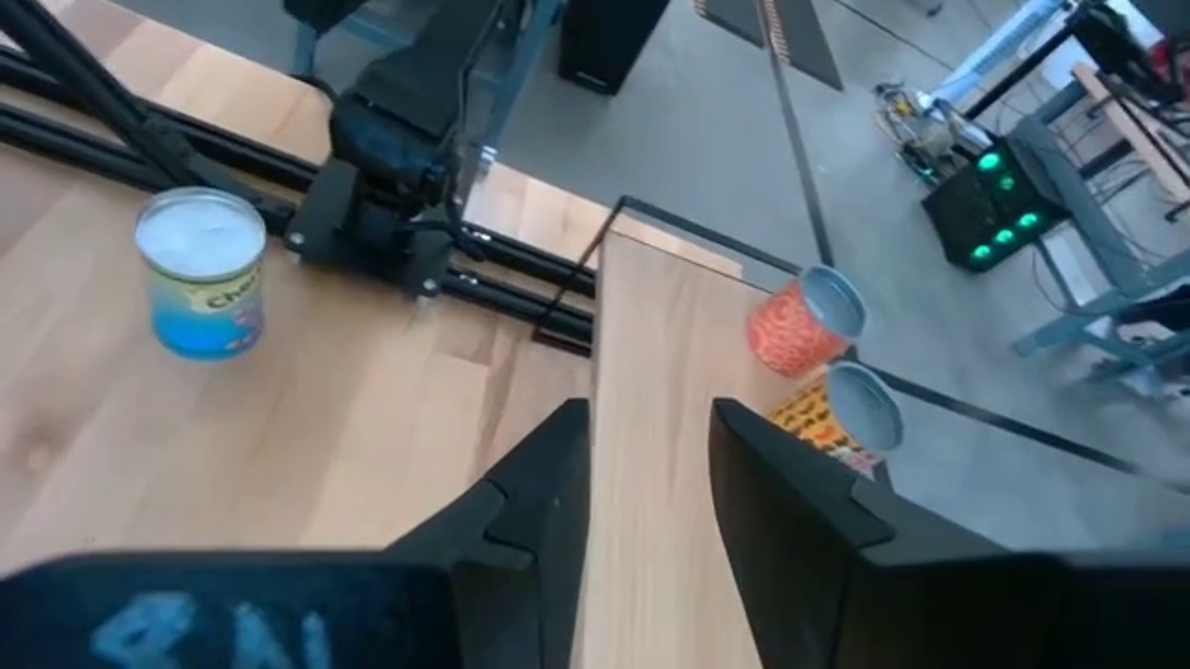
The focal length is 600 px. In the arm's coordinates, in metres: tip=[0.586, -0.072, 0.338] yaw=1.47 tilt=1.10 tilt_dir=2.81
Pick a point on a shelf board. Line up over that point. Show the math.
Shelf board: at (670, 354)
Spot straight below the gripper: below the image
Offset right in the image ≈ 0.131 m
Offset up in the image ≈ 0.189 m
Image right, in the arm's axes = (cos(yaw), sin(yaw)) = (cos(1.47), sin(1.47)) = (0.101, 0.995)
Image up, in the arm's axes = (-sin(yaw), cos(yaw)) = (-0.995, 0.101)
Move = offset right · image right + offset up · image up = 0.131 · (0.101, 0.995) + 0.189 · (-0.995, 0.101) = (-0.175, 0.149) m
Target = tip + move = (0.586, -0.072) + (-0.175, 0.149) = (0.411, 0.077) m
Length of the move = √((-0.175)² + 0.149²) = 0.230 m
Lined up before the move (within 0.02 m)? 0.230 ≥ 0.02, so no
